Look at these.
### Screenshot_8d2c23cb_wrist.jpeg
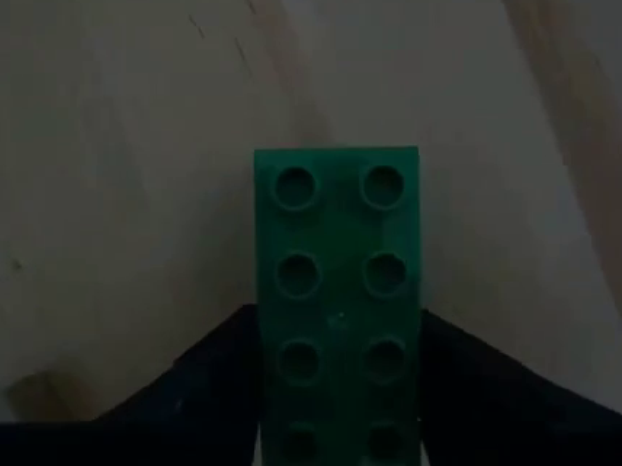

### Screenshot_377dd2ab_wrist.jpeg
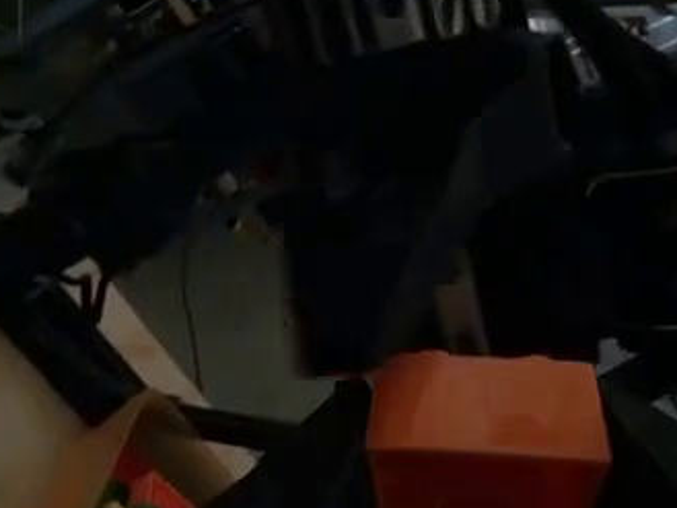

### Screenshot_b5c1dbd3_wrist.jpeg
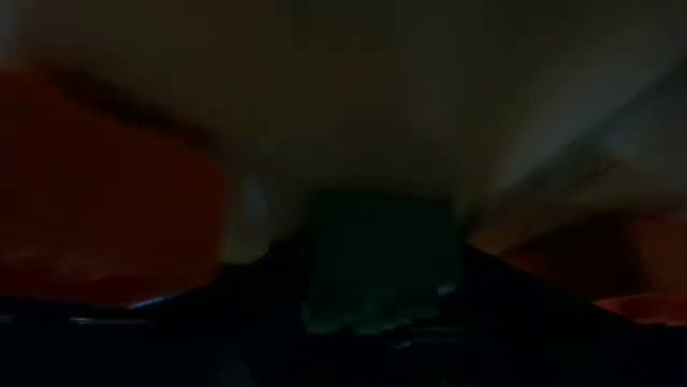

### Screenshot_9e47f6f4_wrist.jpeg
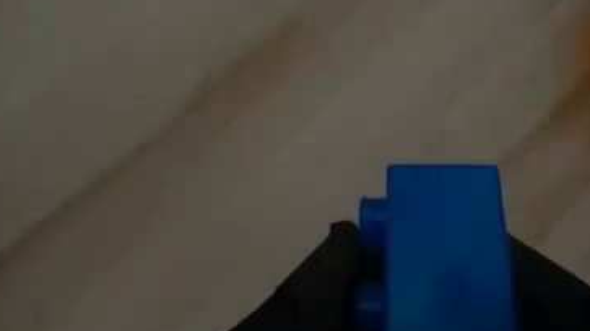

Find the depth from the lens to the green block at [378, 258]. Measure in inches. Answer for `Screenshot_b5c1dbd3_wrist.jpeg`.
About 2.8 inches.
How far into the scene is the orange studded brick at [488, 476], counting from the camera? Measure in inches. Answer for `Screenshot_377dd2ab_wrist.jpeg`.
About 3.3 inches.
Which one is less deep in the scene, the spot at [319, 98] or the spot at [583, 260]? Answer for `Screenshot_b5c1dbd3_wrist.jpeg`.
The spot at [319, 98].
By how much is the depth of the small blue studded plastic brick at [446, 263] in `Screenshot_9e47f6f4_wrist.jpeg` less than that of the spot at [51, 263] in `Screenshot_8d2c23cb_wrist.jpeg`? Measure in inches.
0.9 inches.
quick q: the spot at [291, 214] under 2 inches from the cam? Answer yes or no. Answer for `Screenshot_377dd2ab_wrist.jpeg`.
No.
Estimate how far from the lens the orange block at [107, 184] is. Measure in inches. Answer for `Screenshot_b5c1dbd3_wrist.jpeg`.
About 1.8 inches.
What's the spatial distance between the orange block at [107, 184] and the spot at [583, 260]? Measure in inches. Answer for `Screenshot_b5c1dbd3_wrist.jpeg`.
About 4.0 inches.
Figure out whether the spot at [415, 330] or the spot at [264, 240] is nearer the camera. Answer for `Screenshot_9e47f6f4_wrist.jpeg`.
The spot at [415, 330].
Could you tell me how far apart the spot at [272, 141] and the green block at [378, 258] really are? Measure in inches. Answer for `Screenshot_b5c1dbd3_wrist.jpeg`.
About 1.3 inches.
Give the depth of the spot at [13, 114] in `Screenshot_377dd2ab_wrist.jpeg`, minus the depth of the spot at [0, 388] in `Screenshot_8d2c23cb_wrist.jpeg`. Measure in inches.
97.5 inches.
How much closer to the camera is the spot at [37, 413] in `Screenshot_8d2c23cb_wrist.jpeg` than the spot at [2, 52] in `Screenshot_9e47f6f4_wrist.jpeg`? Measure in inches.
5.8 inches.
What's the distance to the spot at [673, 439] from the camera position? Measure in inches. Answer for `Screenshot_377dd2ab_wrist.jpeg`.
About 3.0 inches.
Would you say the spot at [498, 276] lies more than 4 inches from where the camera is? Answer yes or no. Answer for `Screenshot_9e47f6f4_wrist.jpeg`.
No.
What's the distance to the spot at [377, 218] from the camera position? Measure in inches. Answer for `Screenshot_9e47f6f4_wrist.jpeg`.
About 3.5 inches.
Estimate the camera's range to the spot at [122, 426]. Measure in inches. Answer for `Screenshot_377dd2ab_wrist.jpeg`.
About 19.6 inches.
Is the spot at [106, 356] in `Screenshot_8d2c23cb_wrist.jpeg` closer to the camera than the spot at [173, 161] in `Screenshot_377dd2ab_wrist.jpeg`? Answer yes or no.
Yes.
